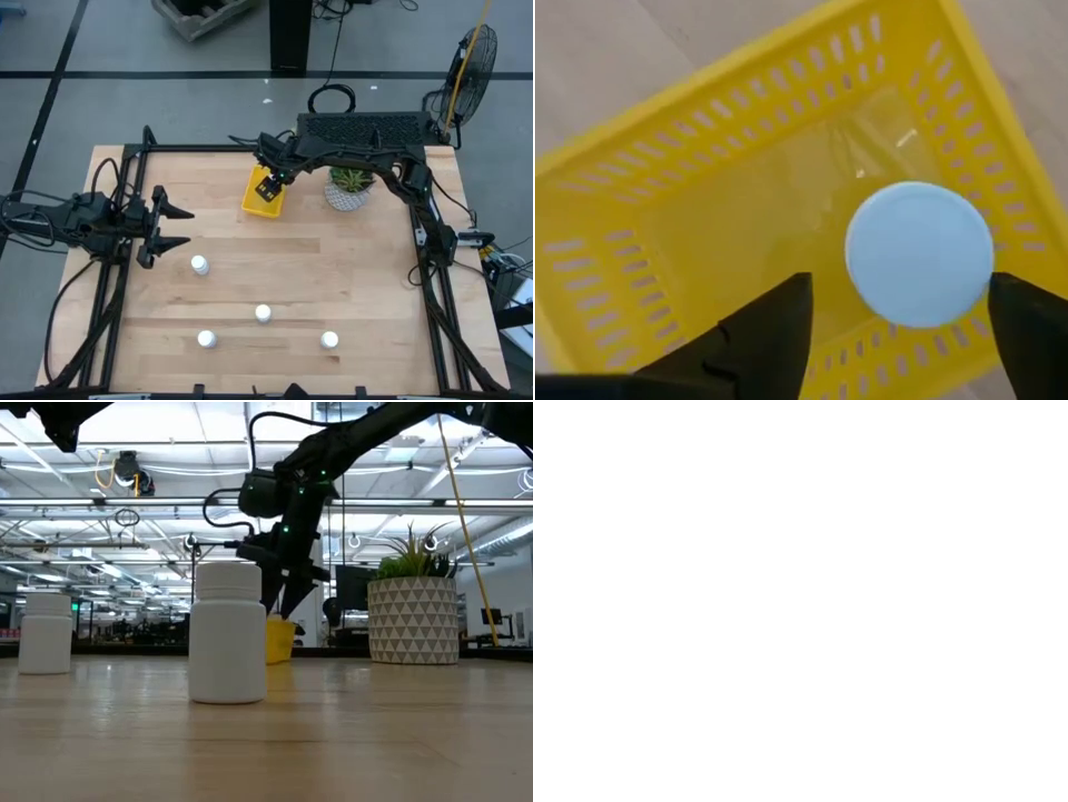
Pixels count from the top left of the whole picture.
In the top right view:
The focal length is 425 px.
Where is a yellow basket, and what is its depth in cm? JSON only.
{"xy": [597, 255], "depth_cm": 15.1}
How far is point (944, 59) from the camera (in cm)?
12.5
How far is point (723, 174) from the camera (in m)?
0.174
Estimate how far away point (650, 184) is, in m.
0.157
